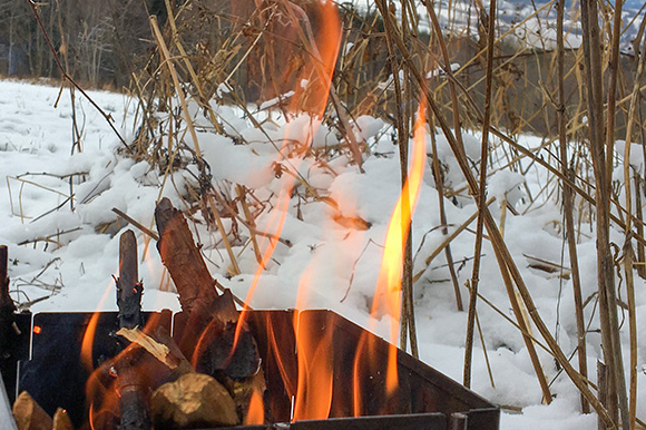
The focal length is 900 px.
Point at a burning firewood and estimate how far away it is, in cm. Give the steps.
Position in the image: (208, 312)
Edge pixels: (158, 204), (245, 414)
Span in the image = √((245 − 158)² + (414 − 204)²) = 227 px
True span ≈ 10.9 cm
Depth = focal length × true span ÷ span in the image = 900 × 10.9 ÷ 227 = 43.2 cm
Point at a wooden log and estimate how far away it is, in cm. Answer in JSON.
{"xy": [2, 319], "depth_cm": 44.6}
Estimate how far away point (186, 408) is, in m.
0.358
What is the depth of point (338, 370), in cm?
47.7
